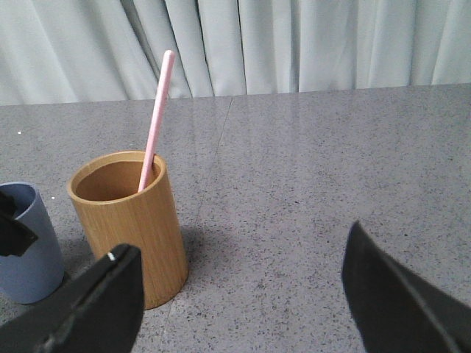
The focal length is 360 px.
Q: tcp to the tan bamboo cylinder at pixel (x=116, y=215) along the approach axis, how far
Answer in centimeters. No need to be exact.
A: approx. 15 cm
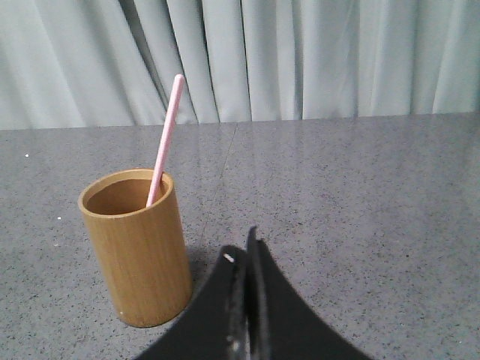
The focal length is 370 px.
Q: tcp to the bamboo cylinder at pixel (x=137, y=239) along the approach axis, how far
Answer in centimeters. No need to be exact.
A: approx. 17 cm
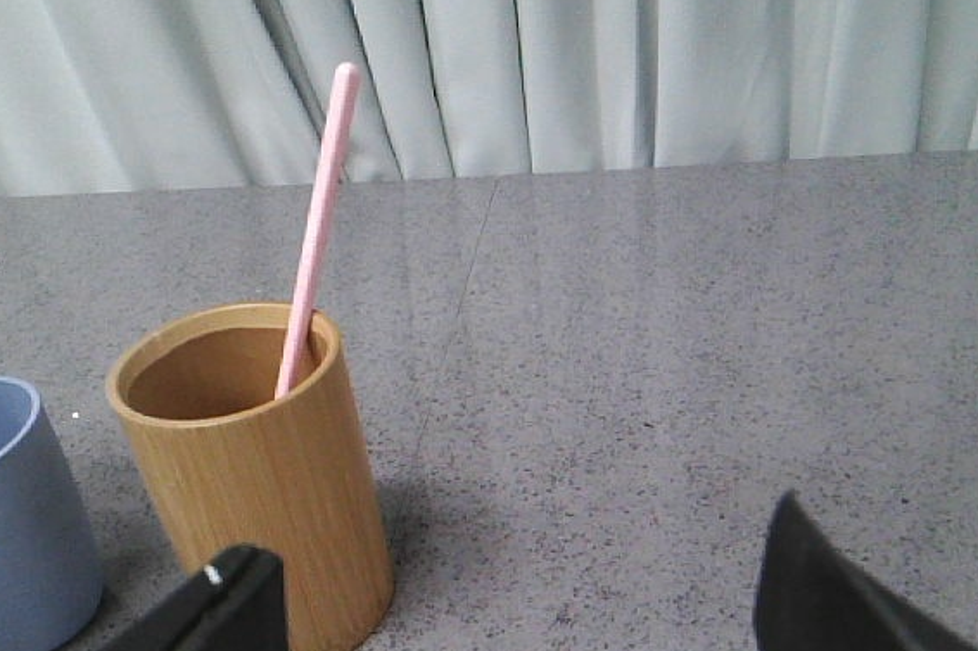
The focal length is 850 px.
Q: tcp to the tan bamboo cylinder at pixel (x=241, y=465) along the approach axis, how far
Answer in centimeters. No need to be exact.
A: approx. 16 cm
